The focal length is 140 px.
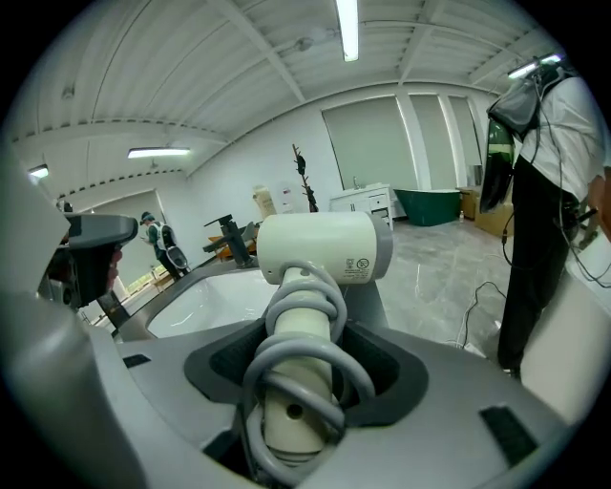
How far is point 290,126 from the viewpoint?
7.843 feet

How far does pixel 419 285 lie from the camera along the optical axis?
1035 mm

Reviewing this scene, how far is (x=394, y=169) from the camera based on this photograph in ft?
7.739

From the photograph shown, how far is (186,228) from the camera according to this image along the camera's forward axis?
10.428 feet

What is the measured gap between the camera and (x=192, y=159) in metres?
2.817

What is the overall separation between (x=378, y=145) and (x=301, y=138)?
1509 millimetres

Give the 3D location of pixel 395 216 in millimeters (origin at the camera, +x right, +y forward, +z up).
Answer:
(1749, 2539, 591)

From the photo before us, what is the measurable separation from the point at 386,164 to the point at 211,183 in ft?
13.431

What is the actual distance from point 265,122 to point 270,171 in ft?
3.562

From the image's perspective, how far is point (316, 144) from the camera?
96.80 inches

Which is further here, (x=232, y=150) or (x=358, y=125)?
(x=232, y=150)

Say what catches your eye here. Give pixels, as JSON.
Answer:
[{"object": "hair dryer", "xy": [324, 251]}]

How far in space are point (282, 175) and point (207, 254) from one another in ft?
10.026

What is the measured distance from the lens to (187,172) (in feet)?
9.908

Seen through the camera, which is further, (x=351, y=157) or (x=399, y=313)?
(x=351, y=157)

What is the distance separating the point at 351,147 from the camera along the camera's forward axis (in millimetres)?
2371

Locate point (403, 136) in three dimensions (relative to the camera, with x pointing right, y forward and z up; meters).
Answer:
(1.871, 2.067, 2.138)
